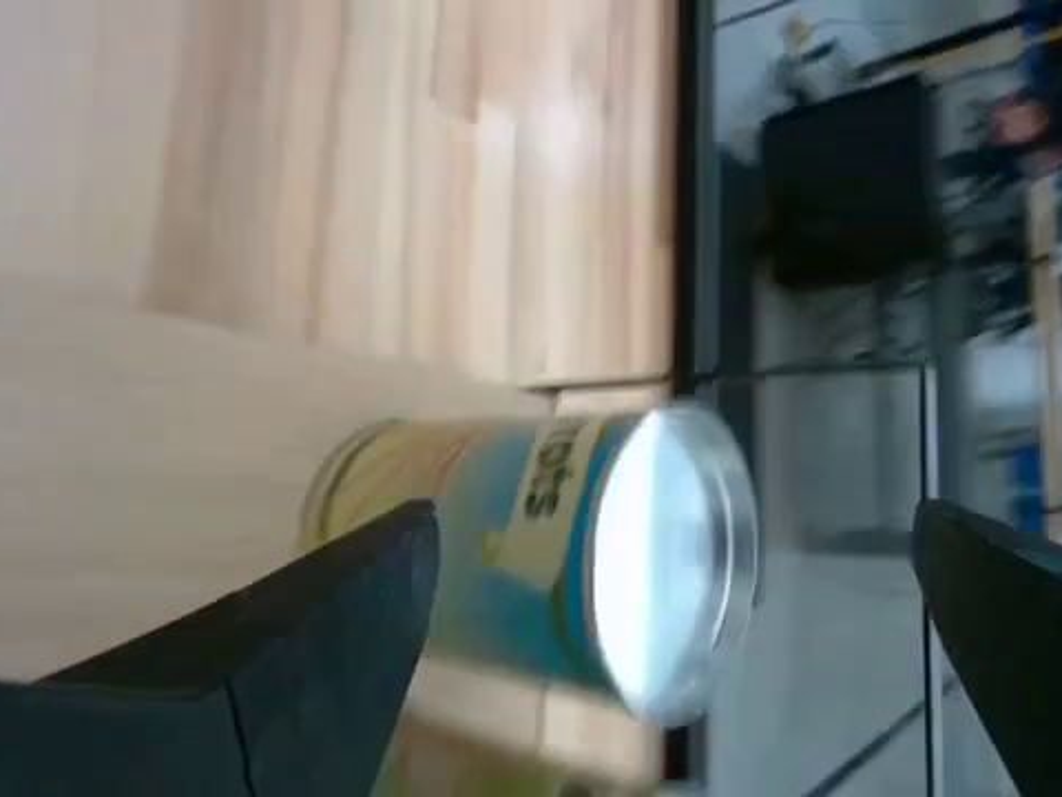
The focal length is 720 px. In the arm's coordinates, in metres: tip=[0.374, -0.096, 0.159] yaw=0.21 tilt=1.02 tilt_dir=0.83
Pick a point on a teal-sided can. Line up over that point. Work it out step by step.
Teal-sided can: at (596, 508)
Spot straight below the gripper: (266, 520)
Gap right in the picture ≈ 0.013 m
Gap up in the picture ≈ 0.002 m
Picture right, in the arm's axes = (cos(yaw), sin(yaw)) = (cos(0.21), sin(0.21)) = (0.978, 0.208)
Picture up, in the arm's axes = (-sin(yaw), cos(yaw)) = (-0.208, 0.978)
Move = gap right * picture right + gap up * picture up = 0.013 * (0.978, 0.208) + 0.002 * (-0.208, 0.978) = (0.012, 0.005) m
Goal = tip + move = (0.374, -0.096) + (0.012, 0.005) = (0.386, -0.091) m
Length of the move = sqrt(0.012^2 + 0.005^2) = 0.013 m
Lined up before the move (within 0.02 m)? 0.013 < 0.02, so yes
